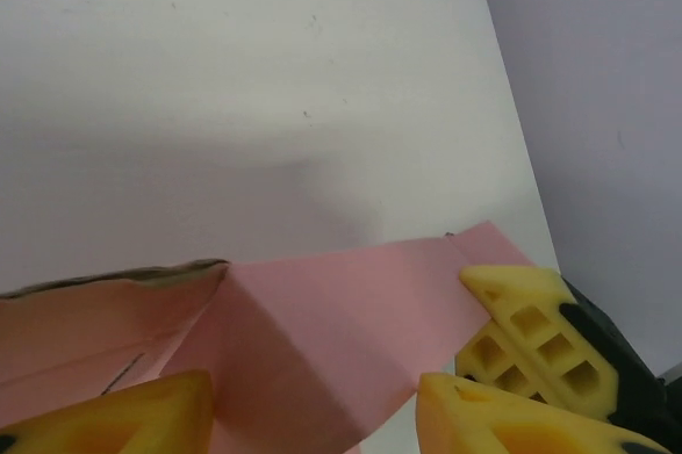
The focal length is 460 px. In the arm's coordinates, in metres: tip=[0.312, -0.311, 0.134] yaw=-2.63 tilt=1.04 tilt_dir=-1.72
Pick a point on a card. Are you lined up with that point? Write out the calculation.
Card: pixel (321, 329)
Where the gripper would land, going straight down: (316, 392)
Error right in the picture ≈ -0.001 m
Error up in the picture ≈ 0.013 m
Picture right, in the arm's axes = (cos(yaw), sin(yaw)) = (cos(-2.63), sin(-2.63)) = (-0.872, -0.490)
Picture up, in the arm's axes = (-sin(yaw), cos(yaw)) = (0.490, -0.872)
Move = error right × picture right + error up × picture up = -0.001 × (-0.872, -0.490) + 0.013 × (0.490, -0.872) = (0.007, -0.011) m
Goal = tip + move = (0.312, -0.311) + (0.007, -0.011) = (0.319, -0.322) m
Length of the move = √(0.007² + (-0.011)²) = 0.013 m
Lined up (within 0.02 m)? 0.013 < 0.02, so yes
